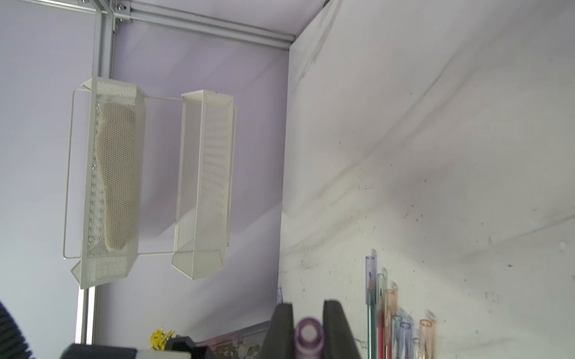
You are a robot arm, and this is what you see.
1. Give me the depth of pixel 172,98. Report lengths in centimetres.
64.1 centimetres.
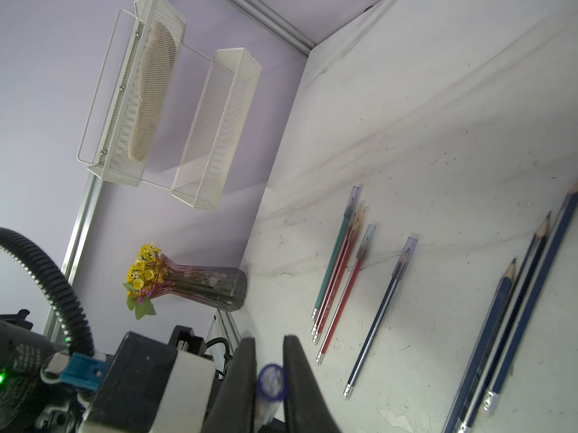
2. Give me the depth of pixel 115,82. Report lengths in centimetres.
49.8 centimetres.
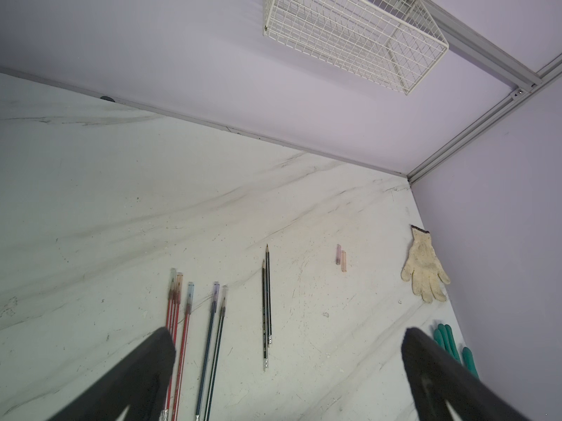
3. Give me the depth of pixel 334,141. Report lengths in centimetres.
73.7 centimetres.
